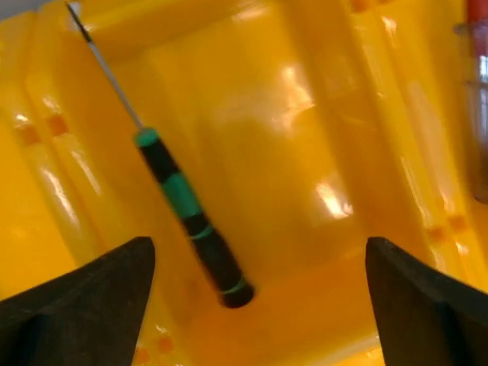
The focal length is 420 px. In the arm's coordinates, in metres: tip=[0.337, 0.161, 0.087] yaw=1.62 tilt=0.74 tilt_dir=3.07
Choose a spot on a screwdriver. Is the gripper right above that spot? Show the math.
Screwdriver: at (237, 292)
Spot straight below the gripper: (249, 208)
Offset right in the image: about -0.007 m
Offset up in the image: about -0.042 m
Image right, in the arm's axes = (cos(yaw), sin(yaw)) = (cos(1.62), sin(1.62)) = (-0.049, 0.999)
Image up, in the arm's axes = (-sin(yaw), cos(yaw)) = (-0.999, -0.049)
Move = offset right * image right + offset up * image up = -0.007 * (-0.049, 0.999) + (-0.042) * (-0.999, -0.049) = (0.042, -0.005) m
Target = tip + move = (0.337, 0.161) + (0.042, -0.005) = (0.379, 0.156) m
Distance to move = sqrt(0.042^2 + (-0.005)^2) = 0.042 m
Lined up (within 0.02 m)? 0.042 >= 0.02, so no
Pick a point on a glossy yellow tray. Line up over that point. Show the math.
Glossy yellow tray: at (291, 64)
Spot straight below the gripper: (249, 208)
Offset right in the image: about 0.023 m
Offset up in the image: about 0.074 m
Image right, in the arm's axes = (cos(yaw), sin(yaw)) = (cos(1.62), sin(1.62)) = (-0.049, 0.999)
Image up, in the arm's axes = (-sin(yaw), cos(yaw)) = (-0.999, -0.049)
Move = offset right * image right + offset up * image up = 0.023 * (-0.049, 0.999) + 0.074 * (-0.999, -0.049) = (-0.075, 0.019) m
Target = tip + move = (0.337, 0.161) + (-0.075, 0.019) = (0.262, 0.180) m
Distance to move = sqrt((-0.075)^2 + 0.019^2) = 0.077 m
Lined up to begin with (within 0.02 m)? 0.077 >= 0.02, so no
